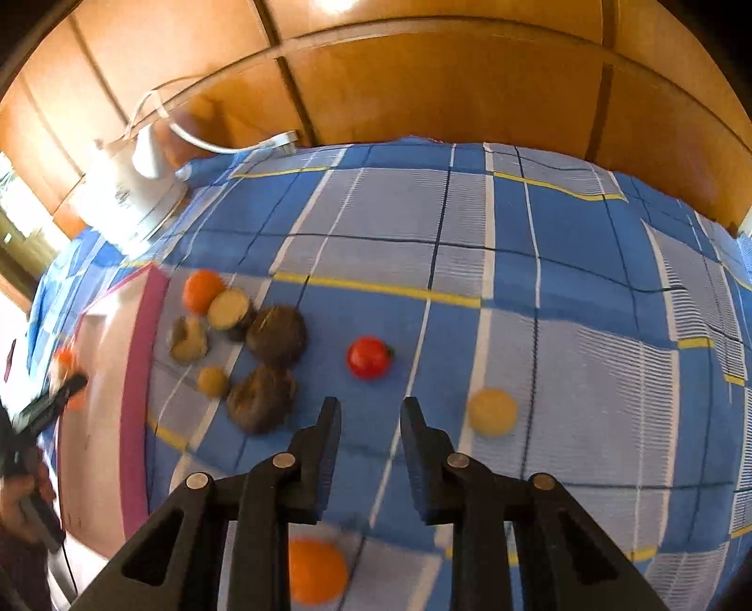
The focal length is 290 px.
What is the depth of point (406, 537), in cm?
12.6
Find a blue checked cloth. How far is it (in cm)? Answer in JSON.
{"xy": [549, 278], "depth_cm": 17.9}
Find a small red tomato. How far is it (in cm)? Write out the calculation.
Location: (369, 357)
Opposite edges: (351, 344), (385, 372)
Apparent span = √((385 - 351)² + (372 - 344)²) = 44 px
True span ≈ 2.5 cm
Distance from the camera = focal length × true span / apparent span = 290 × 2.5 / 44 = 16.5 cm
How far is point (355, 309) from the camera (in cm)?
20.0
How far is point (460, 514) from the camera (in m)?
0.061
